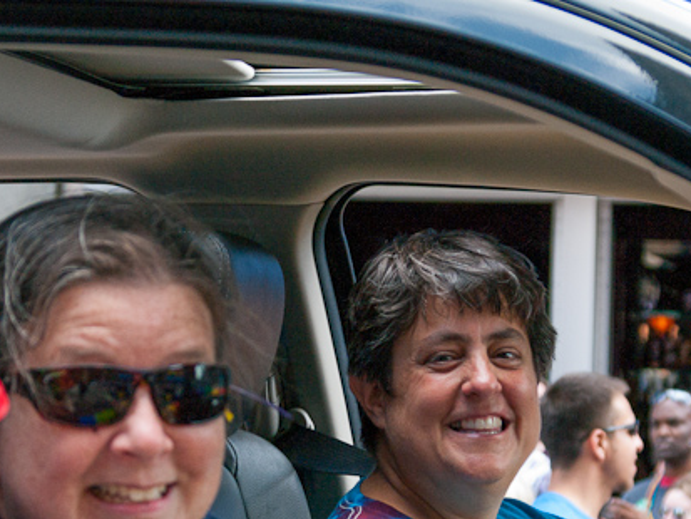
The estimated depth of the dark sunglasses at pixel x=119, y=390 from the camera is 1.3 m.
